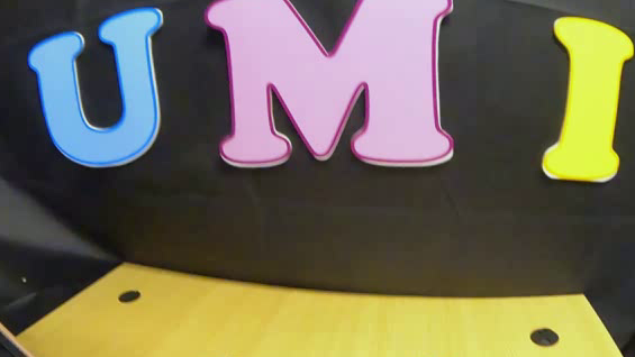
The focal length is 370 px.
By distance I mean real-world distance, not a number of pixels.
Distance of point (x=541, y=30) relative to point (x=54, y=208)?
1.086m
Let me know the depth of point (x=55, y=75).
0.530m
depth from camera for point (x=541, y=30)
0.408m
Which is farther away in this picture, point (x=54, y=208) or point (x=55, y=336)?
point (x=54, y=208)
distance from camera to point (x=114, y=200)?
0.668m
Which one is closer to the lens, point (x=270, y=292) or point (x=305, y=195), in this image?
point (x=305, y=195)
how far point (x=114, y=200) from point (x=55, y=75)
0.323m
